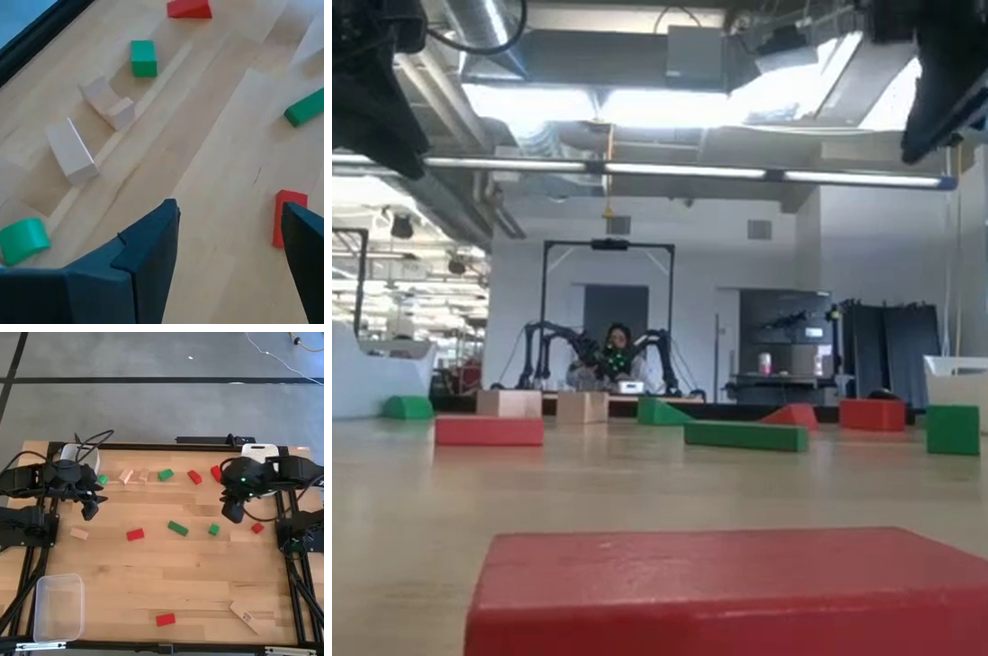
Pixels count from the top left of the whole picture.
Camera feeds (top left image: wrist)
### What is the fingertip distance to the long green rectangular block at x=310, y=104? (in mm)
Something like 311 millimetres.

